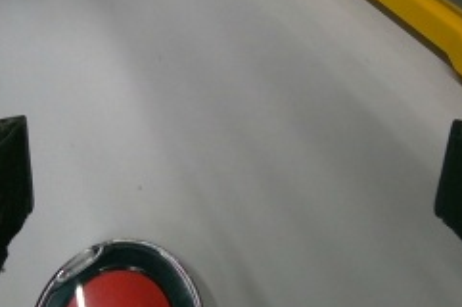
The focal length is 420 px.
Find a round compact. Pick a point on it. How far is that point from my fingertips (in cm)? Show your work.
Where the fingertips would meet: pixel (223, 122), depth: about 11.2 cm
Round compact: pixel (121, 286), depth: about 14.9 cm
Forward = object depth - fingertip depth = 14.9 - 11.2 = 3.7 cm
Right of the fingertips: about -3.4 cm
Down from the fingertips: about 6.1 cm
Total distance = sqrt(forward^2 + right^2 + down^2) = sqrt(3.7^2 + (-3.4)^2 + 6.1^2) = 7.9 cm
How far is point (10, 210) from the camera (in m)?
0.077
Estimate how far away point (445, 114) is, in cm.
18.4
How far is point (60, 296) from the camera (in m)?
0.149
